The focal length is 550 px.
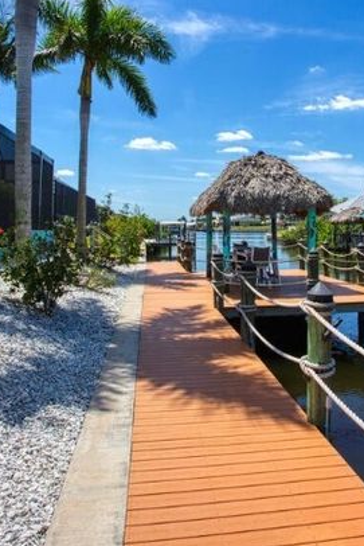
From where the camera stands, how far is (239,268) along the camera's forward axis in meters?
8.77

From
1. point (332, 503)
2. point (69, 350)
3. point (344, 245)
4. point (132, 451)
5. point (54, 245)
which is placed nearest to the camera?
point (332, 503)

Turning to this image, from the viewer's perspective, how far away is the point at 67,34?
16.2 metres

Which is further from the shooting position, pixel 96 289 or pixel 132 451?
pixel 96 289

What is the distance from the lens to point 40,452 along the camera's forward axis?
445cm

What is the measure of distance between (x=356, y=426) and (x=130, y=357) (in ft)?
10.3

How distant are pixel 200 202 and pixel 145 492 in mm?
12728

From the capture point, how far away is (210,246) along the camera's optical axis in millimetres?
15777

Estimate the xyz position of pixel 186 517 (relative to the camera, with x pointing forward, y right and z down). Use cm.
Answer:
(361, 4, 147)

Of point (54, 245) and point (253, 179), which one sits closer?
point (54, 245)

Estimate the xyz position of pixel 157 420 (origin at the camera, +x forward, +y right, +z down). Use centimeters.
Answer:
(530, -21, 132)

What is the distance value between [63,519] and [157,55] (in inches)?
620

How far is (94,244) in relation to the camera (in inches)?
710

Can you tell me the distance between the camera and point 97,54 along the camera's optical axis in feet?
54.1

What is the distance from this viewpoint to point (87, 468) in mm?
4247

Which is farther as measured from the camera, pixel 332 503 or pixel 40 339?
pixel 40 339

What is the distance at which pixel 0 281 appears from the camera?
37.2 feet

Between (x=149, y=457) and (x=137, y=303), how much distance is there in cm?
781

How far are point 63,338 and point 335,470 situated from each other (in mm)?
4697

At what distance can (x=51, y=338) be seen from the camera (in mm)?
7783

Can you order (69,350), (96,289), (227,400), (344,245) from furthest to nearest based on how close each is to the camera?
(344,245)
(96,289)
(69,350)
(227,400)

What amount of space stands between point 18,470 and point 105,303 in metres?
7.42

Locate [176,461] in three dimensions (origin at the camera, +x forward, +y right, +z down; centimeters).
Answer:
(441, -3, 140)
